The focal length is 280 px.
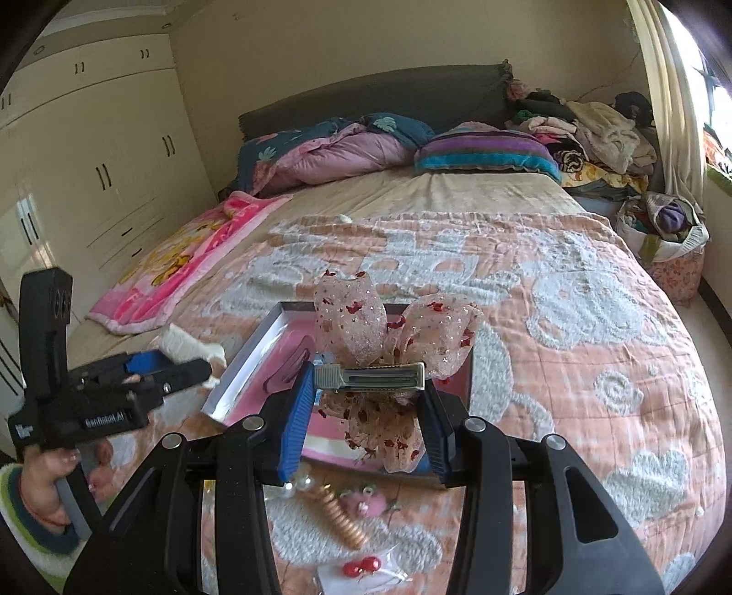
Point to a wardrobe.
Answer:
[91, 183]

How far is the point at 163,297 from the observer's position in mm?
648

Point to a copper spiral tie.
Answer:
[343,521]

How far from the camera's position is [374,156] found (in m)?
1.18

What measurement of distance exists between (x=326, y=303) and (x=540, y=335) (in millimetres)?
319

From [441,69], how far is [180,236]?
1976 millimetres

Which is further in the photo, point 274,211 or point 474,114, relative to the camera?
point 474,114

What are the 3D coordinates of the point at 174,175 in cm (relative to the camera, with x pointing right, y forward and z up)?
(-179.3, 202.1, 118.3)

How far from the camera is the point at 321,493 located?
21.3 centimetres

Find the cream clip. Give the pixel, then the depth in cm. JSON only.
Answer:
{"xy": [187, 348], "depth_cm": 18.7}

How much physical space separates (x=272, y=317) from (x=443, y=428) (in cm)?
39.7

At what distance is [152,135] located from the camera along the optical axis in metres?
1.66

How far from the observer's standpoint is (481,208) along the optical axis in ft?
2.27

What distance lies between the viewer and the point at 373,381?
107 millimetres

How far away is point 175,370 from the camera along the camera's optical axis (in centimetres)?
15.1

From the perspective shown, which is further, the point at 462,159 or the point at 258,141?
the point at 258,141

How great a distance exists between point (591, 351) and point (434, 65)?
7.030 feet

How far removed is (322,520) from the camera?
208mm

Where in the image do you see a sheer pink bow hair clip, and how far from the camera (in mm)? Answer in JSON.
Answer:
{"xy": [366, 320], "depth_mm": 131}

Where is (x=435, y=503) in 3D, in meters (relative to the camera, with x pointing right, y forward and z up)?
(0.066, 0.204, -0.187)
